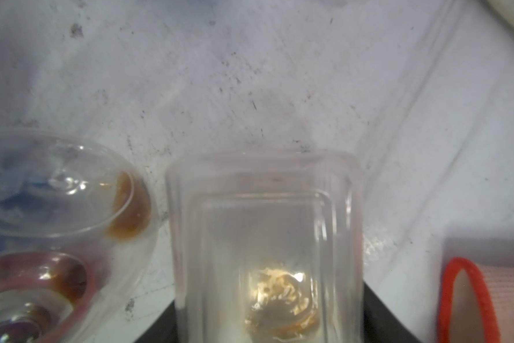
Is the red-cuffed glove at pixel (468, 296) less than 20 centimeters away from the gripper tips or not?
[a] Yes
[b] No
a
